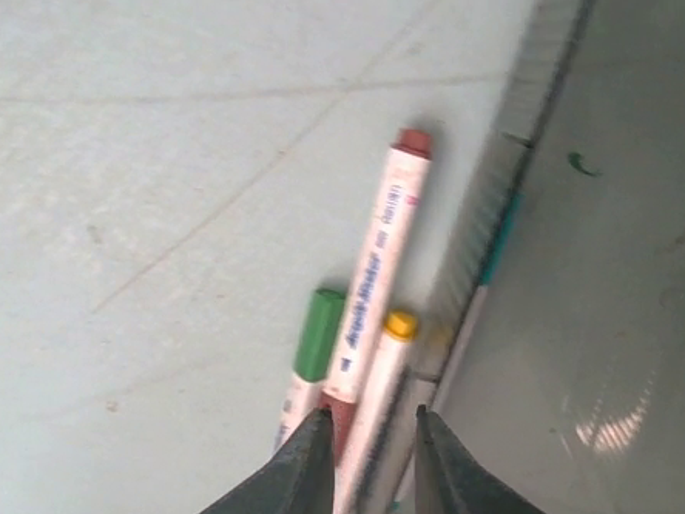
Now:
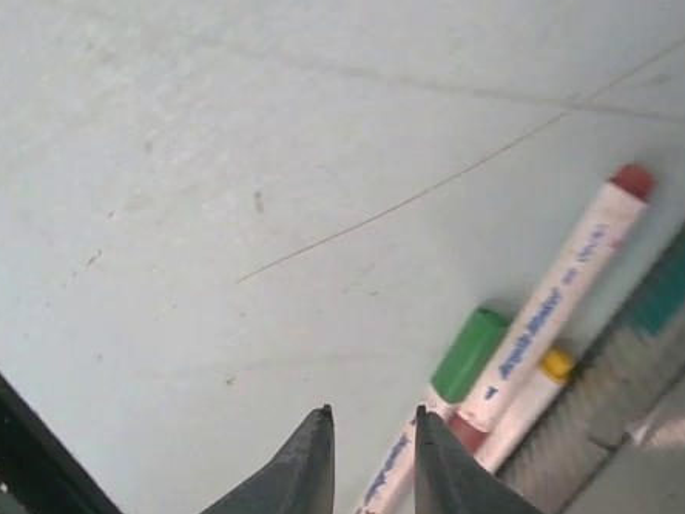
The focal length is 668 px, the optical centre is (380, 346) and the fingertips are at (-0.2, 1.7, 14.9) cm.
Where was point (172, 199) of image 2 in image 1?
[16, 248]
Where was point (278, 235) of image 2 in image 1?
[120, 261]
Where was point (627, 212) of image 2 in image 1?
[414, 170]
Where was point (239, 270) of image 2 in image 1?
[93, 301]
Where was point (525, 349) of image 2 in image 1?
[363, 316]
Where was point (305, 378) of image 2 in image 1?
[181, 390]
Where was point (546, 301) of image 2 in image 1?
[369, 267]
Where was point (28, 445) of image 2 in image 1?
out of view
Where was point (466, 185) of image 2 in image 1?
[274, 179]
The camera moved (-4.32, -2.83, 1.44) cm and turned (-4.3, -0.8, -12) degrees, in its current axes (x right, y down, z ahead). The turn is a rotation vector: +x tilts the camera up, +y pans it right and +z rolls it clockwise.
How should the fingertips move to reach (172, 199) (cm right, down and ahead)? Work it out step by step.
Match in image 1: (16, 248)
Lens distortion: small
Without the rotation = (16, 248) rotated by (4.3, 0.8, 12) degrees = (55, 123)
Disparity in x = 55 − 172 = -117 px
Pixels from centre = 55 − 380 = -325 px
Depth = (focal length × move right − pixels from centre × move ahead) ÷ disparity = (668 × (-4.32) − (-325) × 1.44) ÷ (-117) = (-2885.76 − (-468)) ÷ (-117) = -2417.76 ÷ (-117) = 20.7 cm
Right of the camera = (x − centre x) × depth ÷ focal length = (172 − 380) × 20.7 ÷ 668 = -6.4 cm
Down from the camera = (y − centre y) × depth ÷ focal length = (199 − 346) × 20.7 ÷ 668 = -4.6 cm
From the fingertips = (right, down, depth) − fingertips = (-6.4, -4.6, 20.7) − (-0.2, 1.7, 14.9) = (-6.2, -6.3, 5.8) cm
If I closed now, would that point be between the fingertips? no
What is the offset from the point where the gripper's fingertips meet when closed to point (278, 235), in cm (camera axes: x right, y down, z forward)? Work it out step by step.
Match in image 1: (120, 261)
Lens distortion: small
Without the rotation = (120, 261) rotated by (4.3, 0.8, 12) degrees = (156, 158)
Disparity in x = 156 − 278 = -122 px
Pixels from centre = 156 − 380 = -224 px
Depth = (focal length × move right − pixels from centre × move ahead) ÷ disparity = (668 × (-4.32) − (-224) × 1.44) ÷ (-122) = (-2885.76 − (-322.56)) ÷ (-122) = -2563.2 ÷ (-122) = 21.0 cm
Right of the camera = (x − centre x) × depth ÷ focal length = (278 − 380) × 21.0 ÷ 668 = -3.2 cm
Down from the camera = (y − centre y) × depth ÷ focal length = (235 − 346) × 21.0 ÷ 668 = -3.5 cm
From the fingertips = (right, down, depth) − fingertips = (-3.2, -3.5, 21.0) − (-0.2, 1.7, 14.9) = (-3.0, -5.2, 6.1) cm
If I closed now, would that point be between the fingertips? no
